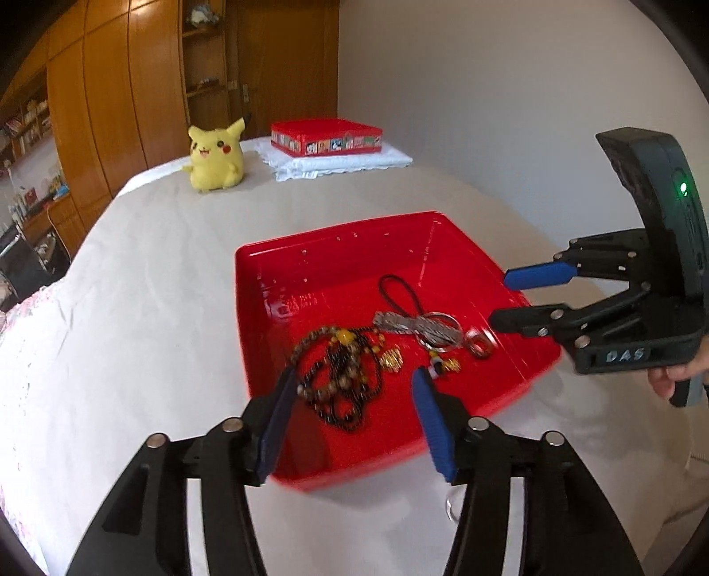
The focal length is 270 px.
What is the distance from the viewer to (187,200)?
1.604 feet

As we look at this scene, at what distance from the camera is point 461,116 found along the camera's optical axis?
1033 mm

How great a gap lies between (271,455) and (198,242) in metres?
0.404

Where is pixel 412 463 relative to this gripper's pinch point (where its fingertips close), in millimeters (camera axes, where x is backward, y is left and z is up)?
(-56, -47, -95)

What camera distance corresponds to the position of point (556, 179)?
0.744 metres

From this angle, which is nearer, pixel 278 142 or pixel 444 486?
pixel 444 486

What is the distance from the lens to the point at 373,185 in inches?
20.92

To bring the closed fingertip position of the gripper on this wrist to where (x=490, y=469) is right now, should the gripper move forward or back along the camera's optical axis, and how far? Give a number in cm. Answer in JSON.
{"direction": "back", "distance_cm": 7.5}

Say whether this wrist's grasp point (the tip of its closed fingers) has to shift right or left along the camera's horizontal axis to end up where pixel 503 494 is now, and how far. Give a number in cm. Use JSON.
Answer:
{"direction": "right", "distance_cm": 3.7}

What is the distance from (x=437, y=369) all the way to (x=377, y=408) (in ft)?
0.217

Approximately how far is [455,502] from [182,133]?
7.098ft

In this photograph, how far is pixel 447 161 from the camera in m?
1.264

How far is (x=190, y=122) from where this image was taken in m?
1.308

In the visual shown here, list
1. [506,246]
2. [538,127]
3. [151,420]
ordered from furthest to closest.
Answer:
[538,127] → [506,246] → [151,420]

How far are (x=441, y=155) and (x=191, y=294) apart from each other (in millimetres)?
1440

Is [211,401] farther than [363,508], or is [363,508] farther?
[211,401]

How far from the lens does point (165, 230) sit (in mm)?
405

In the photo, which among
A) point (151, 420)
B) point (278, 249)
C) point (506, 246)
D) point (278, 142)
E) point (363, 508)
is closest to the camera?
point (363, 508)

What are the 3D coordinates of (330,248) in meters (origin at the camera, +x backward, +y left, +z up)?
(-0.305, 0.027, 0.060)

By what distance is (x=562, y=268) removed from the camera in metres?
0.152

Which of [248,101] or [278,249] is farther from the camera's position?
[248,101]

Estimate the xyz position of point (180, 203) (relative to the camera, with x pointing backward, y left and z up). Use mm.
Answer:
(-481, 384, 215)

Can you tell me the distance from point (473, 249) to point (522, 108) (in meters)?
1.003

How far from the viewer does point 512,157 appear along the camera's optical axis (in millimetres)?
892

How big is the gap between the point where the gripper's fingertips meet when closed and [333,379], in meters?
0.103

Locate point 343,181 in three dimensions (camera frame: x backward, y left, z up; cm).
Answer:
(-54.0, 2.3, 25.6)

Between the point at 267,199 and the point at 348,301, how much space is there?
30.4 centimetres
